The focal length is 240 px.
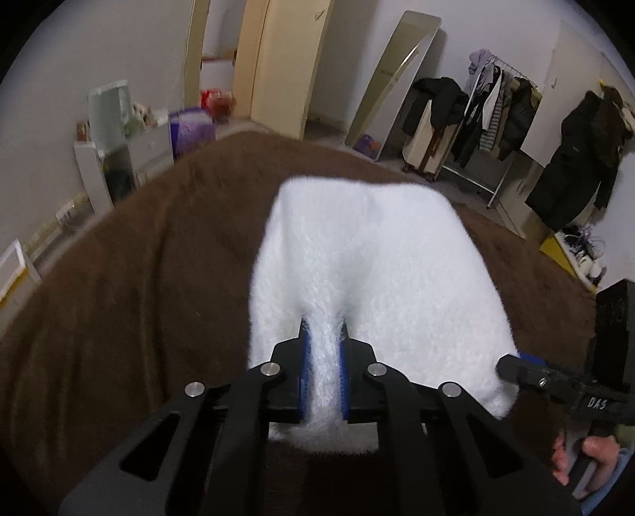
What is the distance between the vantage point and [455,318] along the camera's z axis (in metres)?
0.173

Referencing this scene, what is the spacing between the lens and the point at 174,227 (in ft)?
0.874

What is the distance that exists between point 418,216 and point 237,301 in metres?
0.219

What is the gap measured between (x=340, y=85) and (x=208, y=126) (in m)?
1.276

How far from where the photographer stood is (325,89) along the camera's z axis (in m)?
1.744

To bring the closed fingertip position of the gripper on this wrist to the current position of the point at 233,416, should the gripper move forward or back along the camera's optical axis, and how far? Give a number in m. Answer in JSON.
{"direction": "back", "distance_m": 0.075}

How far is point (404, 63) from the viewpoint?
1279 millimetres

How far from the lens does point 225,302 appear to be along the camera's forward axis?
0.229 meters

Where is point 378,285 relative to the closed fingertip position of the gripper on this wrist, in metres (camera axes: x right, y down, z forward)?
(0.047, -0.016, 0.061)

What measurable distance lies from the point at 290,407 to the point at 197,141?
134.9cm

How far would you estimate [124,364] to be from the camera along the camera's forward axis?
153 mm

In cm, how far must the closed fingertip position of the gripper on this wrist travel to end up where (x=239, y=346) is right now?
11.3

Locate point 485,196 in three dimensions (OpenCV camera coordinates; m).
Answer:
(1.528, -0.604, 1.792)

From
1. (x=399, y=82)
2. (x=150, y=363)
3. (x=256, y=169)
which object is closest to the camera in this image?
(x=150, y=363)

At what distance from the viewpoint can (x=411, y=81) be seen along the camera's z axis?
1.320 m

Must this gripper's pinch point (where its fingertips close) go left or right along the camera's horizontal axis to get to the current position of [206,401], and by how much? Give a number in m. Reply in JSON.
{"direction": "left", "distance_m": 0.036}

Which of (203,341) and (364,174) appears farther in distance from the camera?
(364,174)

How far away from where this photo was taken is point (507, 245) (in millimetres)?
452

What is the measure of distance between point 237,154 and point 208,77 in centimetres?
348.8

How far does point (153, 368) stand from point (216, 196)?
0.807ft

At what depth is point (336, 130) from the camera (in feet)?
6.556

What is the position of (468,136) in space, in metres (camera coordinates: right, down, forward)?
(1.085, -0.920, 1.351)

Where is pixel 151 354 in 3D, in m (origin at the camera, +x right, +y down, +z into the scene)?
(-0.153, 0.084, 0.171)

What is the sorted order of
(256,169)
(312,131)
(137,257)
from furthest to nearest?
(312,131)
(256,169)
(137,257)

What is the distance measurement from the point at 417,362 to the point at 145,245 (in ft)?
1.005

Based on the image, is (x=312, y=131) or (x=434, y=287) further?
(x=312, y=131)

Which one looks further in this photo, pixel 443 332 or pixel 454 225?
pixel 454 225
